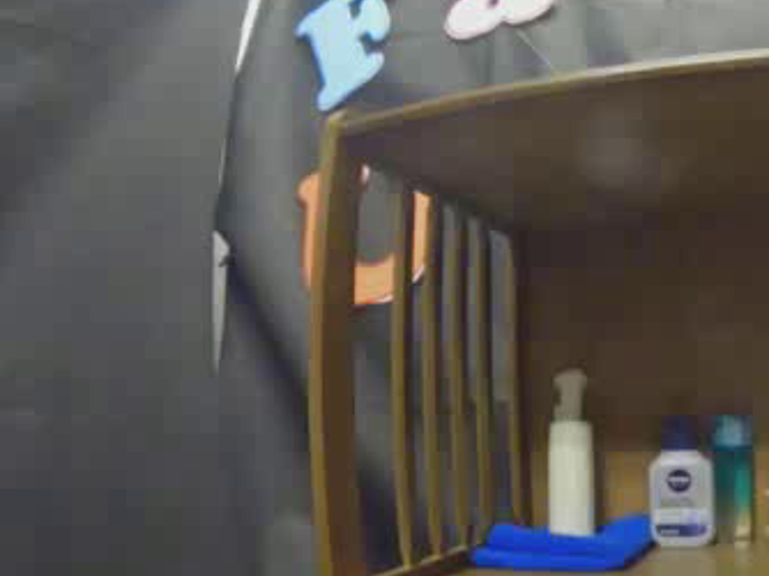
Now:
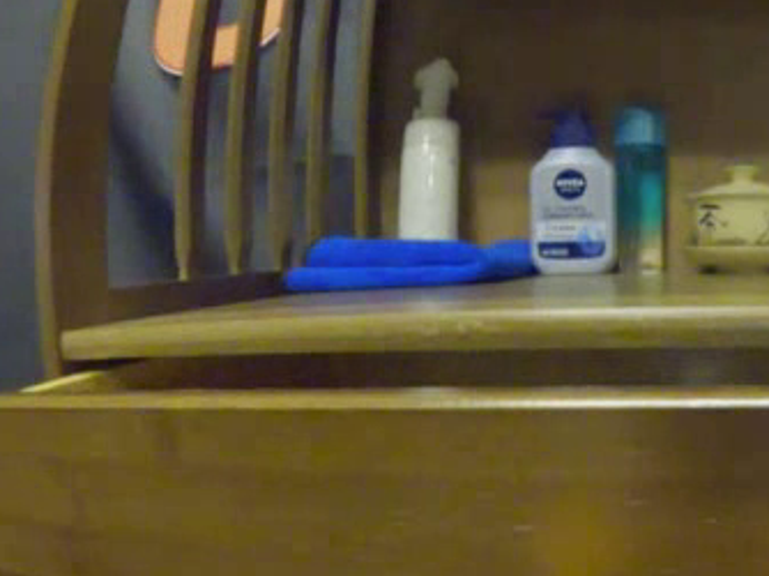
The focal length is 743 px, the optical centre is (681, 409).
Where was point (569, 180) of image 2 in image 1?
[678, 477]
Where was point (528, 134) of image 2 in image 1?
[645, 432]
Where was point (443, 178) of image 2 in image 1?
[582, 471]
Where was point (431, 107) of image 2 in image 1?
[569, 408]
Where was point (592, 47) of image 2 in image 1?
[692, 351]
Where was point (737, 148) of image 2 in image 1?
out of view
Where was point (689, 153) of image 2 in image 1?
out of view
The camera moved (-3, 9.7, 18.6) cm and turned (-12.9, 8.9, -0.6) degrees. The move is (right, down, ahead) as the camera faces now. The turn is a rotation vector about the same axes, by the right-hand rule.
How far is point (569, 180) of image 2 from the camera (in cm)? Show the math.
In image 1: (678, 477)
Lens distortion: too large to triangulate
Depth ≈ 49.7 cm
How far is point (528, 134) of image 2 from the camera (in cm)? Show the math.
In image 1: (645, 432)
Lens distortion: too large to triangulate
Depth ≈ 53.8 cm
